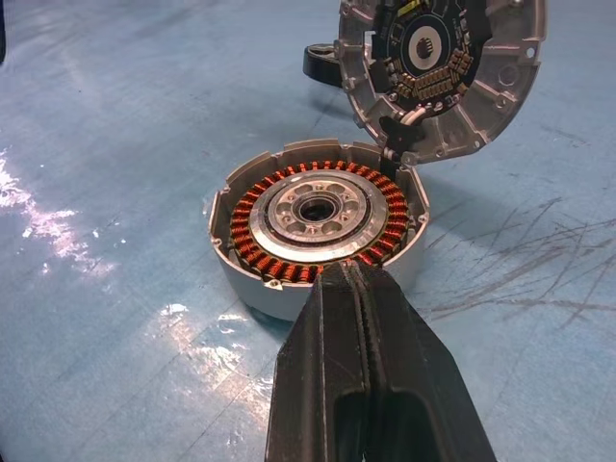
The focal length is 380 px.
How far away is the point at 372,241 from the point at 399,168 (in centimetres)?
4.5

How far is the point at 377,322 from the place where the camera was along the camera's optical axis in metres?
0.07

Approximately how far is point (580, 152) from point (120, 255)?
0.906 feet

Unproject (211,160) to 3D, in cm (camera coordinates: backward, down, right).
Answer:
(-26.7, -5.1, -6.4)

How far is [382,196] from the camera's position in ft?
0.57

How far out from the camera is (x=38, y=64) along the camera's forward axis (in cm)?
45.4

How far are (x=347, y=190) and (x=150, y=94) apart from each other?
0.856 ft

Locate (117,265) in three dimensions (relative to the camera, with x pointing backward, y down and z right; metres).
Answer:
(-0.211, 0.018, -0.103)

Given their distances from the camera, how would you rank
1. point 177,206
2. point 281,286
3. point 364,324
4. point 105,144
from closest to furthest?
point 364,324
point 281,286
point 177,206
point 105,144

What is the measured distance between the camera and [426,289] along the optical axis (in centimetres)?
17.4

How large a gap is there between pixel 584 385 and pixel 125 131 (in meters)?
0.34

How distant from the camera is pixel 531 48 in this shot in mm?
129

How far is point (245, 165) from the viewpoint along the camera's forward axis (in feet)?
0.64

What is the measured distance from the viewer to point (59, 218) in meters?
0.25

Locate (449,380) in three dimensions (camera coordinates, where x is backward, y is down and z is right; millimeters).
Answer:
(-64, 25, 25)

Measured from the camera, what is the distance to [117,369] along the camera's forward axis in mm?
168

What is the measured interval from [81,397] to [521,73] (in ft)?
0.71

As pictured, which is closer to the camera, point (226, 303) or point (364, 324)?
point (364, 324)

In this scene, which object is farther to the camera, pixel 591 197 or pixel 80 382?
pixel 591 197

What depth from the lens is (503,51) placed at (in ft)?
0.45

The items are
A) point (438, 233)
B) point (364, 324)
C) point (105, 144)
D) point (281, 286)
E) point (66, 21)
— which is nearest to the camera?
point (364, 324)

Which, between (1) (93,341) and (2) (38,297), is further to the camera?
(2) (38,297)

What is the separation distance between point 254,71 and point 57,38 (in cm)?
35.0
